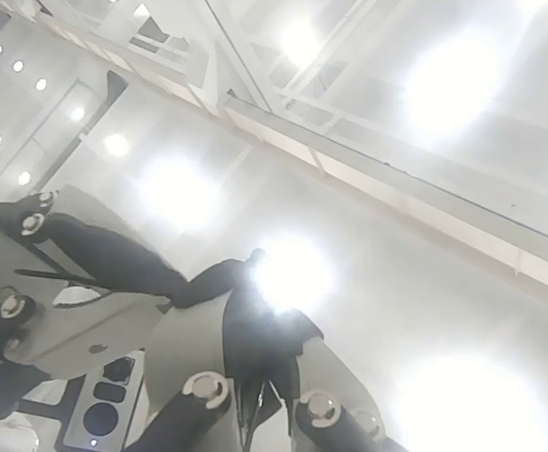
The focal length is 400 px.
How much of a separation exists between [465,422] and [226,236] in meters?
3.628

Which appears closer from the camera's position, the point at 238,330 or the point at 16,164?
the point at 238,330

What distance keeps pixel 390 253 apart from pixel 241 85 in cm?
327.8

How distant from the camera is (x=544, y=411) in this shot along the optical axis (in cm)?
358.1

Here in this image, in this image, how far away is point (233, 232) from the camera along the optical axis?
18.065ft

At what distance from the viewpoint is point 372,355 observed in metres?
4.364

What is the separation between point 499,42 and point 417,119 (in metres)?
0.974

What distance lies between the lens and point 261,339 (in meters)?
0.110

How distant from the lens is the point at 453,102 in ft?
14.968

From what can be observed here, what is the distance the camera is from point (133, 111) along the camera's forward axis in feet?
21.451

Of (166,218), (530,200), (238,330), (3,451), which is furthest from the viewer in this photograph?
(166,218)

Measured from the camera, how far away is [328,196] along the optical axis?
5247mm

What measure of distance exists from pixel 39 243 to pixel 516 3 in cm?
542.2

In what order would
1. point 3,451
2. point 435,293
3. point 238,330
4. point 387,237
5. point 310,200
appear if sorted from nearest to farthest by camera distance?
point 238,330, point 3,451, point 435,293, point 387,237, point 310,200

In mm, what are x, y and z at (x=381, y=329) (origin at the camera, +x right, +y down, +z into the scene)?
(1236, 1234, 4427)

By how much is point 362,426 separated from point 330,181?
17.380 feet

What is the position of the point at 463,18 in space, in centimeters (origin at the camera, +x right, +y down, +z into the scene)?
(198.5, -205.7, 474.1)

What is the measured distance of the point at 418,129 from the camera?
4.682 metres

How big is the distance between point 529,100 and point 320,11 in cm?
287.9

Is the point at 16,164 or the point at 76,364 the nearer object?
the point at 76,364

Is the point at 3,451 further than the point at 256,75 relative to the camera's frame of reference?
No

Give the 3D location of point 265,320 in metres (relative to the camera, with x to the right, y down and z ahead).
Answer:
(-0.002, 0.029, 0.112)

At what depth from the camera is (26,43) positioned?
22.280 ft
